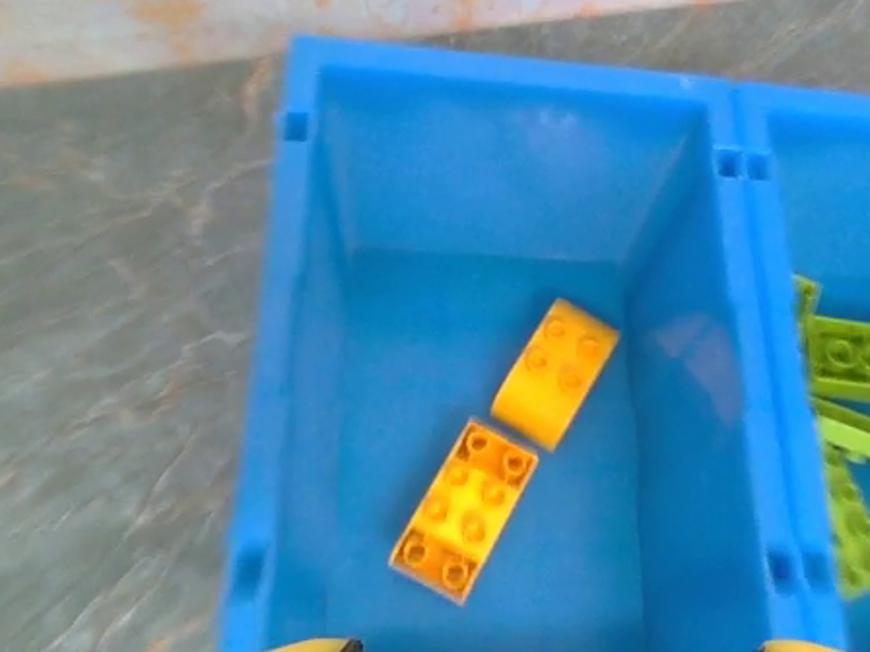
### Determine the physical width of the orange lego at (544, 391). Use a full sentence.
From the image, the width of the orange lego at (544, 391) is estimated at 3.1 cm.

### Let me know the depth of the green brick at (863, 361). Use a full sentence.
The green brick at (863, 361) lies at roughly 34.3 cm from the camera.

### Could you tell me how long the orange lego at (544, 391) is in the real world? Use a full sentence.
At its longest, the orange lego at (544, 391) measures roughly 5.8 cm.

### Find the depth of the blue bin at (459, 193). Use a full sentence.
The blue bin at (459, 193) appears at a camera distance of 30.8 cm.

